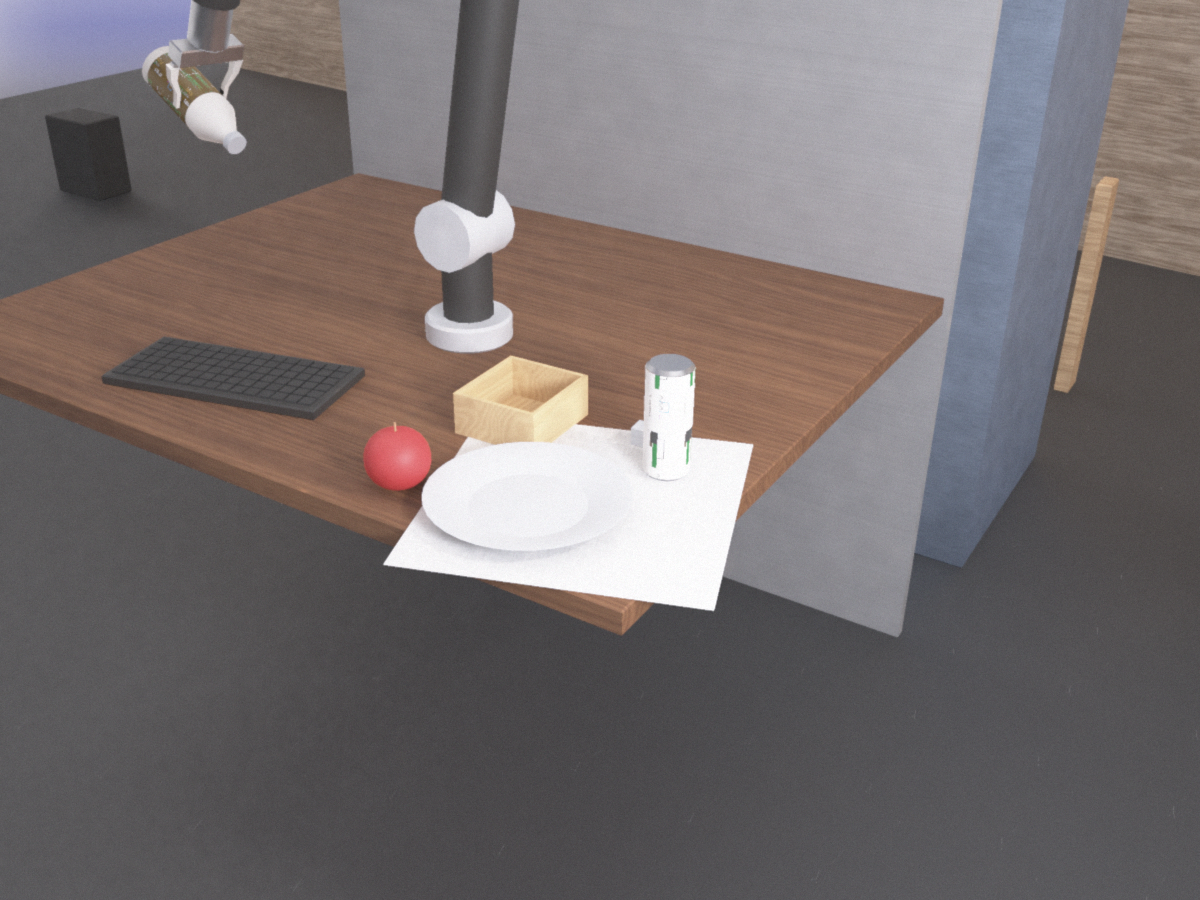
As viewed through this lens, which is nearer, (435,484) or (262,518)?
(435,484)

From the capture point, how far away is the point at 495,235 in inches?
63.73

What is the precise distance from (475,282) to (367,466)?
1.330 feet

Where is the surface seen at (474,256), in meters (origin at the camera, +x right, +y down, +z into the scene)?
(-0.162, -0.250, 1.598)

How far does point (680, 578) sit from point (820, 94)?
931mm

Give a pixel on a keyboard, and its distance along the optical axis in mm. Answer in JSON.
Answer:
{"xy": [236, 377], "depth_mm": 1549}

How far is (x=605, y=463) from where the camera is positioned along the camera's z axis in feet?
4.480

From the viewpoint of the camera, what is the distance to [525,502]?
1.318 m

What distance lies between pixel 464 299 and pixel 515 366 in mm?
172

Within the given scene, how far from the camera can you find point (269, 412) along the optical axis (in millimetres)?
1501

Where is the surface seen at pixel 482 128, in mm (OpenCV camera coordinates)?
(-145, -395, 1523)

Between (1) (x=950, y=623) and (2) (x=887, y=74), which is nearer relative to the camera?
(2) (x=887, y=74)

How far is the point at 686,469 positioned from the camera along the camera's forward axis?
1.369 meters

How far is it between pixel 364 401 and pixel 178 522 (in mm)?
1086

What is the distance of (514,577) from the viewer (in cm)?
120.4

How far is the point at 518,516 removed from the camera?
1294mm

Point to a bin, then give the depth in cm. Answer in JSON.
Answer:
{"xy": [524, 394], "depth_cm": 153.7}

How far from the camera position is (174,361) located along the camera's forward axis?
1588mm

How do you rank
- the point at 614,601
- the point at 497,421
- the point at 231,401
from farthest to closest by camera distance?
the point at 231,401 > the point at 497,421 > the point at 614,601
